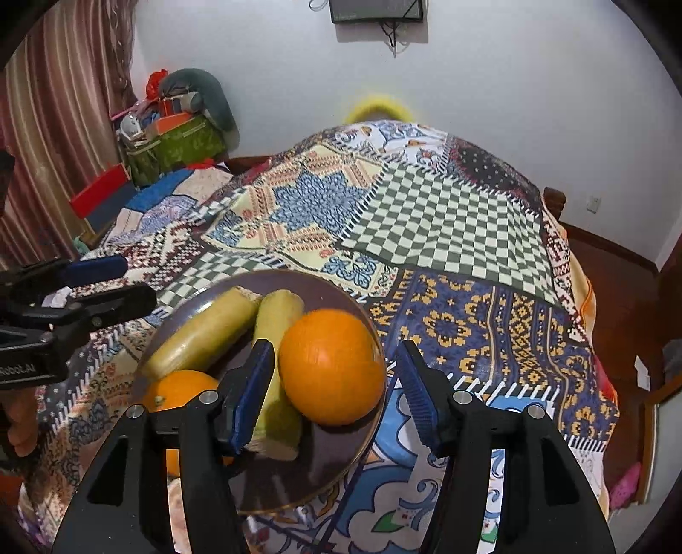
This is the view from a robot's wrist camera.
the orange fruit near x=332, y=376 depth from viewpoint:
12 centimeters
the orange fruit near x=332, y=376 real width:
5 centimeters
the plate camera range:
12 centimeters
